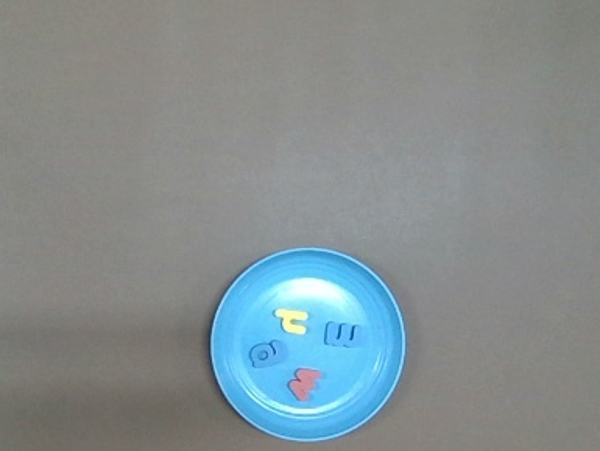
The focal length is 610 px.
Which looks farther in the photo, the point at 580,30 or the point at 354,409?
the point at 580,30

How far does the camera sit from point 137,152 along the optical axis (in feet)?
2.029

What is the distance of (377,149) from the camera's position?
638 millimetres

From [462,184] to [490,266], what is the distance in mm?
90

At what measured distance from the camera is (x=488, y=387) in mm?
638

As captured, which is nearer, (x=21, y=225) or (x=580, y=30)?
(x=21, y=225)

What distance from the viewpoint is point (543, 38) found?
65.7cm

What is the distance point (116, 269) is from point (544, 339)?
17.95 inches

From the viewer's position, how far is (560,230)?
2.134ft

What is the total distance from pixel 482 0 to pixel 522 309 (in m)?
0.322

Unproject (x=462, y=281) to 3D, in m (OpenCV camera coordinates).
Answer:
(0.169, 0.060, 0.640)

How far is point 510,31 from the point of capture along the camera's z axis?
2.147ft

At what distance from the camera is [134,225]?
615mm

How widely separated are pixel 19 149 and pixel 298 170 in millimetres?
287

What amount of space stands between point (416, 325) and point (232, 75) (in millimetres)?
320

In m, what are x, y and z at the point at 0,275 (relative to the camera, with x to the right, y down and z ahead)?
(-0.309, 0.051, 0.601)

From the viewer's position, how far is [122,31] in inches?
24.48

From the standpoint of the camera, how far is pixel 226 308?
0.601 metres

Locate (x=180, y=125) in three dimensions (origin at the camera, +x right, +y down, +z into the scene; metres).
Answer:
(-0.124, -0.101, 0.623)

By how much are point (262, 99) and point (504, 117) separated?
9.88 inches
